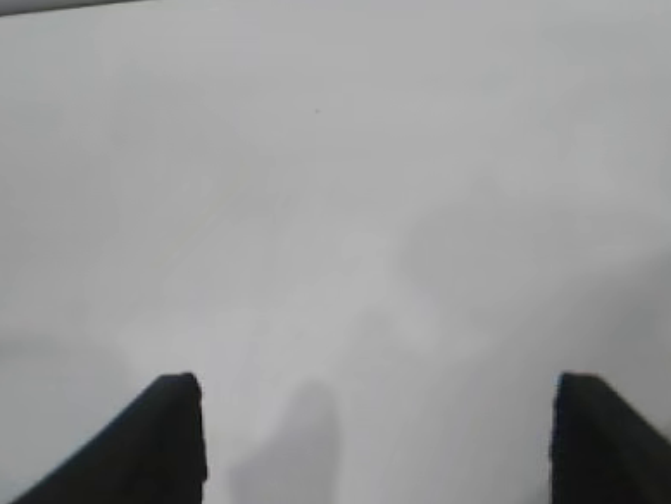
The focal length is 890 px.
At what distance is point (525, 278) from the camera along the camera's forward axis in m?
0.276

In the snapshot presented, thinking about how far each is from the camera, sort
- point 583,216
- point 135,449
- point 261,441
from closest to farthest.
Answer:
point 135,449 → point 261,441 → point 583,216

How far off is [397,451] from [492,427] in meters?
0.030

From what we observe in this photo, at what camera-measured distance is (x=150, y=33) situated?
272 millimetres

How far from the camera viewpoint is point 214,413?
24.5 cm

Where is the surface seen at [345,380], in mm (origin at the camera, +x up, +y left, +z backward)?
(-37, -3, -255)

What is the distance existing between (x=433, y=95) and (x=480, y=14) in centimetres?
3.7

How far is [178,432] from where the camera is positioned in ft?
0.352

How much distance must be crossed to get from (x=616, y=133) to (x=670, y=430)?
3.90 inches

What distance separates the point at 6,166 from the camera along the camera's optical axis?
0.252 meters

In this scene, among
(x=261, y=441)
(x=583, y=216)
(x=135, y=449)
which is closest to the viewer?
(x=135, y=449)

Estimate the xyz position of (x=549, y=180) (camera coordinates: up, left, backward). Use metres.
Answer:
(0.023, -0.070, -0.287)

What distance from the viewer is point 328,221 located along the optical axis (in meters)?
0.267

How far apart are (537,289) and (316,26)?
0.109m

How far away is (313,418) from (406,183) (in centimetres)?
7.8

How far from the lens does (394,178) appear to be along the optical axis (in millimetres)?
276

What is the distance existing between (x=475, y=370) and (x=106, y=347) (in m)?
0.105

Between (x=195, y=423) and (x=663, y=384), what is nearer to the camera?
(x=195, y=423)

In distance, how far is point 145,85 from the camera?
10.53 inches

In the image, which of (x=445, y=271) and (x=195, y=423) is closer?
(x=195, y=423)

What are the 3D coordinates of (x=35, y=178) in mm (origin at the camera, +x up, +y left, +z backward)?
(20, 83, -253)

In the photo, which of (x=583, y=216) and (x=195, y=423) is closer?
(x=195, y=423)

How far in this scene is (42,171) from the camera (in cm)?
25.4
